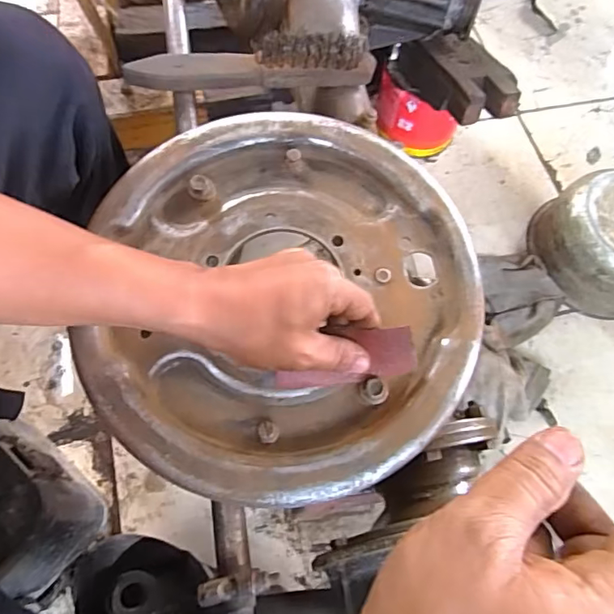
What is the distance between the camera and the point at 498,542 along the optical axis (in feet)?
0.55

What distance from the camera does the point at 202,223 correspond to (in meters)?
0.41

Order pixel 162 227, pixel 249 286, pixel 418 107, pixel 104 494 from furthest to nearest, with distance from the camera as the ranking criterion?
pixel 418 107 → pixel 104 494 → pixel 162 227 → pixel 249 286

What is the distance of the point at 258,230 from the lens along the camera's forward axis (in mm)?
407

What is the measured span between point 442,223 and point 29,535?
1.430ft

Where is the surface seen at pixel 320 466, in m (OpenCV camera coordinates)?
(0.009, 0.105, 0.344)

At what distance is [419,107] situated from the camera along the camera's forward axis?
2.576 feet

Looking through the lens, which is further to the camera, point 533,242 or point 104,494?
point 533,242

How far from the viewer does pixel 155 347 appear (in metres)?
0.38

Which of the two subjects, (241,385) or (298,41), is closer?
(241,385)

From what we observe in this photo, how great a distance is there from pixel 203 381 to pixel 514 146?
0.77 m

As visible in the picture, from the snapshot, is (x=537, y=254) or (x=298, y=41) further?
(x=537, y=254)

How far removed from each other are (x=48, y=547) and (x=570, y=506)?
0.50 metres

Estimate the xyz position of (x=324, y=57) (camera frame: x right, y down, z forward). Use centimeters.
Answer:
(1.7, -23.8, 47.4)

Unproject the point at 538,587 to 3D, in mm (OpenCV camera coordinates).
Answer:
(74, 90, 164)

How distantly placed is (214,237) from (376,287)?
0.435 ft

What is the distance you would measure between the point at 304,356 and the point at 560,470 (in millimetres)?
165

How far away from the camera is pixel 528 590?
163mm

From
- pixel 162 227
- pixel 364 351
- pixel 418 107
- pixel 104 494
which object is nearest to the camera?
pixel 364 351

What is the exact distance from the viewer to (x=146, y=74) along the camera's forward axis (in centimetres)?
46.0

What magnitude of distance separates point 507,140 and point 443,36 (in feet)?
0.83

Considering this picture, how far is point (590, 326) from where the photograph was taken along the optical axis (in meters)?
0.78

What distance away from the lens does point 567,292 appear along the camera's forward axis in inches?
30.60
